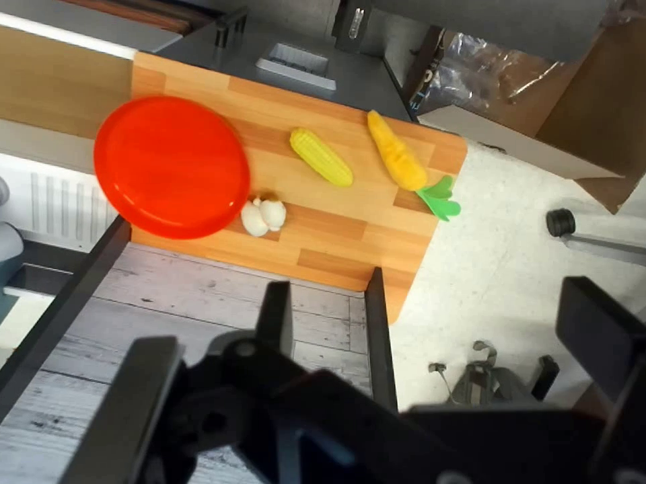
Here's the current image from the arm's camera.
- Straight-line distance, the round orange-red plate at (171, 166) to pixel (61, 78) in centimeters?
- 20.4 centimetres
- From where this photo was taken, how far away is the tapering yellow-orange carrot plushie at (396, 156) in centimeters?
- 56.4 centimetres
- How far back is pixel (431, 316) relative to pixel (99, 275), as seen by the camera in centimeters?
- 80.2 centimetres
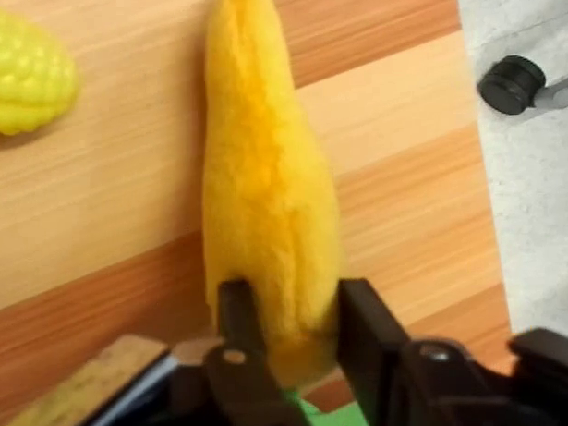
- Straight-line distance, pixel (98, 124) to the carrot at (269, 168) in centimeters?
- 5.3 centimetres
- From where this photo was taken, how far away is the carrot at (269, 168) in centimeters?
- 16.4 centimetres
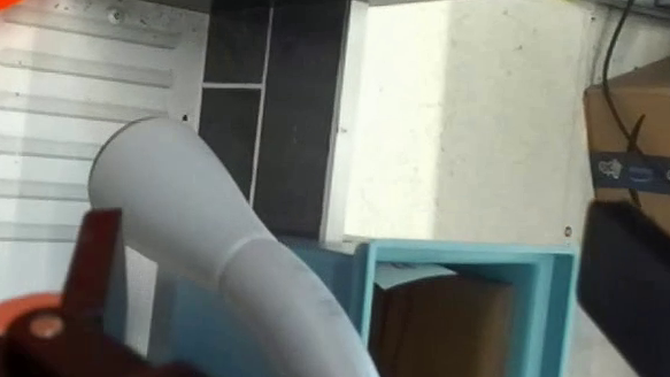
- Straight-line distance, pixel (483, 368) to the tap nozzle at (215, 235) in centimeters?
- 14.3 centimetres
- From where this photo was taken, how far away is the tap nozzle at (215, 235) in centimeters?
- 23.3 centimetres
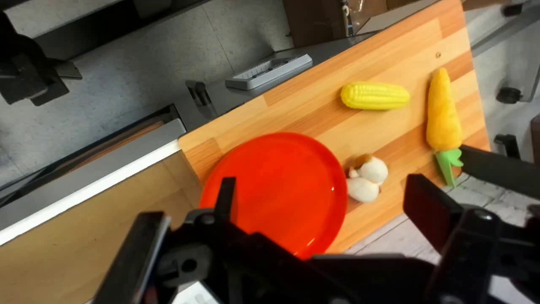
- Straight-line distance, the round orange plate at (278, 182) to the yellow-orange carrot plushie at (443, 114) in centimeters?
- 22.9 centimetres
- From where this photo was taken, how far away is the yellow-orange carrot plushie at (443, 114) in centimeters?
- 39.6 centimetres
